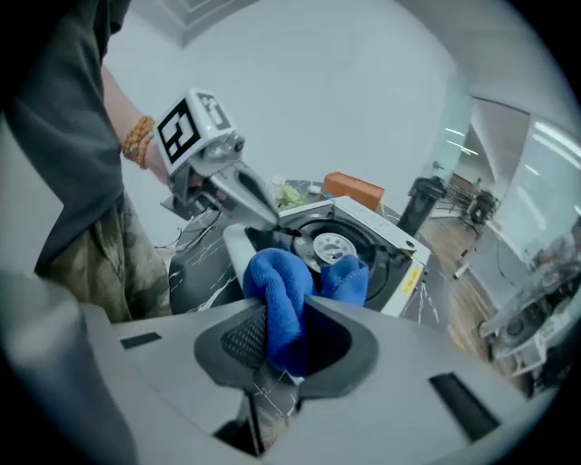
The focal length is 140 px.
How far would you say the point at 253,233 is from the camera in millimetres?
220

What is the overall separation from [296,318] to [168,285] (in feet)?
0.895

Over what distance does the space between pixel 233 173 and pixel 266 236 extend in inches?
4.08

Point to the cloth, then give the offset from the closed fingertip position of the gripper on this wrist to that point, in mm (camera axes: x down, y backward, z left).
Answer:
(278, 283), offset (-14, 10, 2)

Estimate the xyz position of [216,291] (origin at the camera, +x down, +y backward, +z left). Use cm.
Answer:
(10.9, -21.3, 13.2)

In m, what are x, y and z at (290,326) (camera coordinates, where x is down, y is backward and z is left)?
(0.062, -0.078, 0.000)

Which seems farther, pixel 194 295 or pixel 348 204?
pixel 348 204

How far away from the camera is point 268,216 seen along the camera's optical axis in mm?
177

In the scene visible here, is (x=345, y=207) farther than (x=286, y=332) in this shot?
Yes

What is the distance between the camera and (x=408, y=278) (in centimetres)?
16.8

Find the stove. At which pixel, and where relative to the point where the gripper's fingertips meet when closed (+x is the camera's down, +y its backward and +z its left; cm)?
(389,239), offset (-3.5, -12.7, -19.9)

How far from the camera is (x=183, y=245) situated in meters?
0.285

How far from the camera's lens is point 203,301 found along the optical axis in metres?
0.195

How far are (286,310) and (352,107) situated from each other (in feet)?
4.136

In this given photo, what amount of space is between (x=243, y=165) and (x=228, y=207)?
0.078m

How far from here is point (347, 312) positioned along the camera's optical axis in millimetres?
72

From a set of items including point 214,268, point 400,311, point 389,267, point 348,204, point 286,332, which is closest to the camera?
point 286,332

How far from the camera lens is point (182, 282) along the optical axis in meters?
0.214

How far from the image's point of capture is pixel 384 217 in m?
0.479
